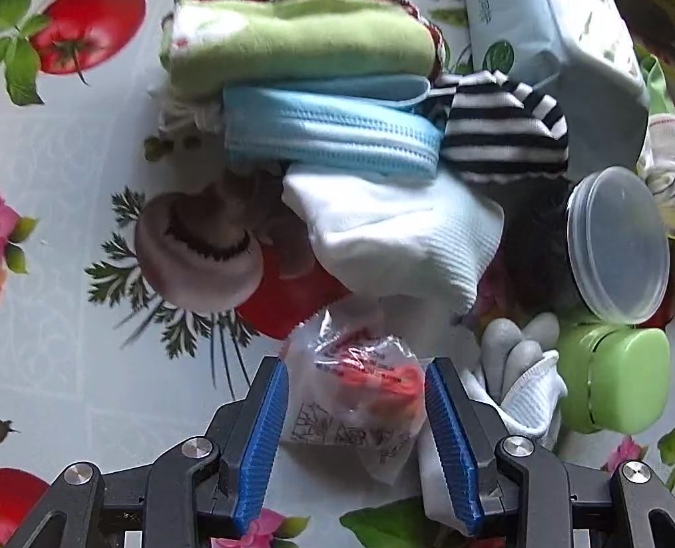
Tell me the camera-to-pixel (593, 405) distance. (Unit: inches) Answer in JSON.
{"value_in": 5.8}
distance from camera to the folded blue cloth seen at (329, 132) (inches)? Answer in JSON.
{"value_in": 5.5}
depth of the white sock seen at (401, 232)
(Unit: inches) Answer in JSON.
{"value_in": 5.2}
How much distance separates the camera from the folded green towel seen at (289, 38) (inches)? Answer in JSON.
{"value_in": 5.2}
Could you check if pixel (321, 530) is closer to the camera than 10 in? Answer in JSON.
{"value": true}
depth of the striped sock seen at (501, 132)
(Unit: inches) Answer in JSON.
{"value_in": 5.4}
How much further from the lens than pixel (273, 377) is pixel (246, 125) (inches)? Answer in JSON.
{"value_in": 1.3}
